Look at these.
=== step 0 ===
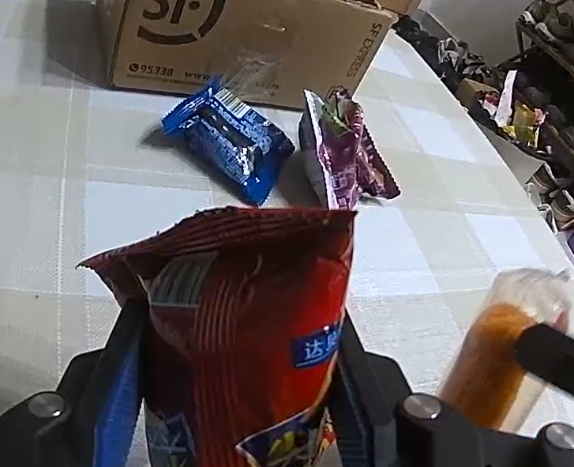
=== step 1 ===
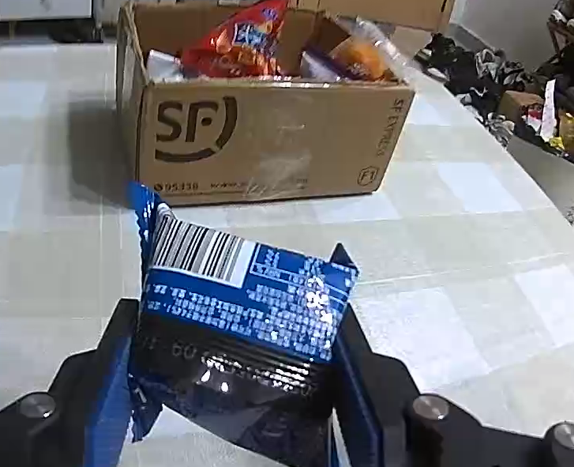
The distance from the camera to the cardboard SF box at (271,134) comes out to 0.36m.
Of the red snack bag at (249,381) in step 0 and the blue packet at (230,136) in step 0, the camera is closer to the red snack bag.
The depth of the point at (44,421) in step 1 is 0.07m.
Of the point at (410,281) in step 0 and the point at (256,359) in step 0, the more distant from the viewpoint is the point at (410,281) in step 0.
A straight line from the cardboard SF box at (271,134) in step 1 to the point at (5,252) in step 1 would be 0.22m long.
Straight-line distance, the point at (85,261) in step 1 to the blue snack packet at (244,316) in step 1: 0.25m.
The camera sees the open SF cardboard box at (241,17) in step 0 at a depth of 0.31m.
